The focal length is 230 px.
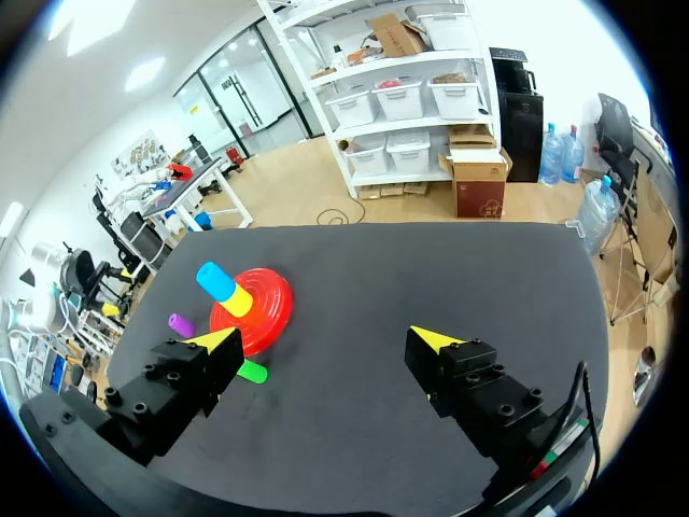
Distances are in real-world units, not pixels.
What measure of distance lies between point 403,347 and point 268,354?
198 millimetres

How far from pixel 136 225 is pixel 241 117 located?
10.129 feet

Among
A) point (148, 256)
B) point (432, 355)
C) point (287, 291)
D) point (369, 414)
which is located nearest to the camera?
point (432, 355)

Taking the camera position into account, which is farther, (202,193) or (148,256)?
(202,193)

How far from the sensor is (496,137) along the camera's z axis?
0.965m

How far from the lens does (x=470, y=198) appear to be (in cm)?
110.2

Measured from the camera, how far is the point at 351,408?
225mm

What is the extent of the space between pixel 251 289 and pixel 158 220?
9.782ft

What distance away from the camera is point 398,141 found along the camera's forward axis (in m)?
1.389

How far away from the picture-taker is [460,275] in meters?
0.287

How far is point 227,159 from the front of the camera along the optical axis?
12.989ft

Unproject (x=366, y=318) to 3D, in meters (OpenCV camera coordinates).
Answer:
(0.048, 0.092, 0.302)

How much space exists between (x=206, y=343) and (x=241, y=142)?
4680 millimetres

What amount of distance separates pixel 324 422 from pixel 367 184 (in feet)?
5.330

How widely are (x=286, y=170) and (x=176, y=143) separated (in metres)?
2.560

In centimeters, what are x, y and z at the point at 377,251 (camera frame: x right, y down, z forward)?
(7.6, 0.0, 37.5)

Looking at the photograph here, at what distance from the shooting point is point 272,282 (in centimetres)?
38.3

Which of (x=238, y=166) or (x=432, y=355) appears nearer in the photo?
(x=432, y=355)

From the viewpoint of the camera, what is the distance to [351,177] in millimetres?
1718

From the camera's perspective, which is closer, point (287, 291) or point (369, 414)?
point (369, 414)

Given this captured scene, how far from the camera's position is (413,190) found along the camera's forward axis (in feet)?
4.985

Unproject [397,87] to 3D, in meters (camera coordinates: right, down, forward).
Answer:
(0.378, -0.935, 1.015)

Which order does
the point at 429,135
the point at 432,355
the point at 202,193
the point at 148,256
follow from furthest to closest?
1. the point at 202,193
2. the point at 148,256
3. the point at 429,135
4. the point at 432,355
